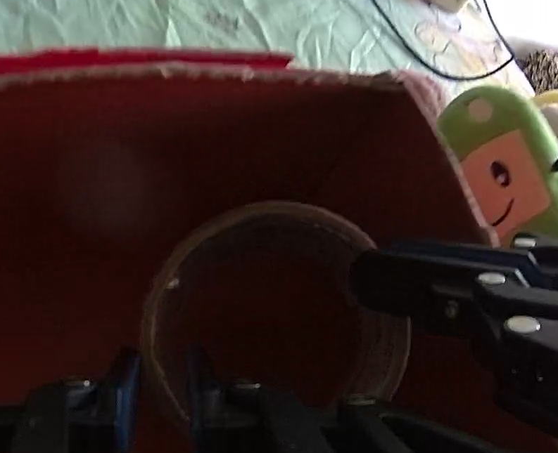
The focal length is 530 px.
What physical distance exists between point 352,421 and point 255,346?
115 millimetres

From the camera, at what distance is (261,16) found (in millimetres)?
318

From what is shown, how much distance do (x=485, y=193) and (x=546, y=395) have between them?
0.168m

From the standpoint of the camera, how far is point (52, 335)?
0.630 ft

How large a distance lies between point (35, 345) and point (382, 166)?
0.149 meters

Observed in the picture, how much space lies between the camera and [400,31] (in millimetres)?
384

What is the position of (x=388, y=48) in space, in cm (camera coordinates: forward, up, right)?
(36.0, 12.9, 8.3)

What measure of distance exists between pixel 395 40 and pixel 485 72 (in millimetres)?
105

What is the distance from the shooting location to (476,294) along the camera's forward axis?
0.119 m

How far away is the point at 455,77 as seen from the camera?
1.287 ft

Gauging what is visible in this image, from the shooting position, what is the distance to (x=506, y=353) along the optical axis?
0.102 metres

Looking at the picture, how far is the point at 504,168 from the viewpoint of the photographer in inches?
9.77

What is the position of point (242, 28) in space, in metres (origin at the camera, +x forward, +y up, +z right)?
(0.304, 0.121, -0.019)

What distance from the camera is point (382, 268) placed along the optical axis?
0.143 m

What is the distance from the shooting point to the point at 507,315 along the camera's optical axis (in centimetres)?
11.0

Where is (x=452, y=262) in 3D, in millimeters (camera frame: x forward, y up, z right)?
(130, -9, 45)
